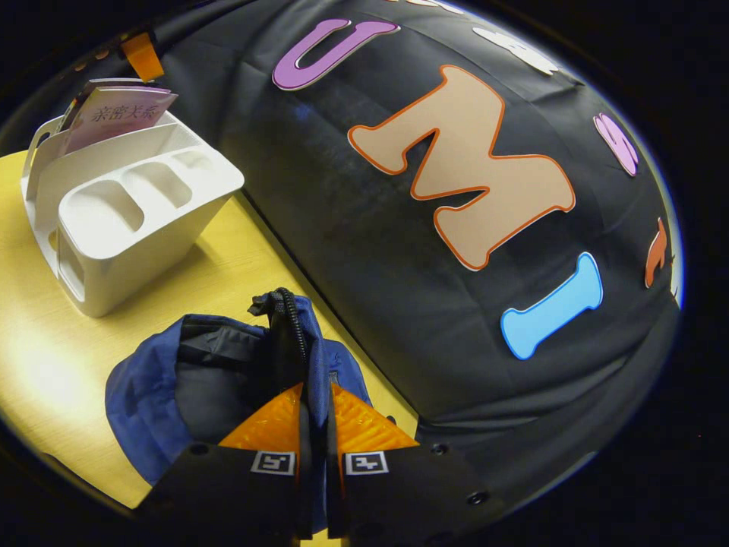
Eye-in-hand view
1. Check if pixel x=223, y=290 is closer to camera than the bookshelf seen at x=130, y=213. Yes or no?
no
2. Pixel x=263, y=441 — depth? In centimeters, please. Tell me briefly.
Pixel x=263, y=441 is at a depth of 6.7 cm.
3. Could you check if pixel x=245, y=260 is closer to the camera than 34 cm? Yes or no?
no
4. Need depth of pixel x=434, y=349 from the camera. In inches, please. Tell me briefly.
Along the camera's viewing axis, pixel x=434, y=349 is 22.0 in out.
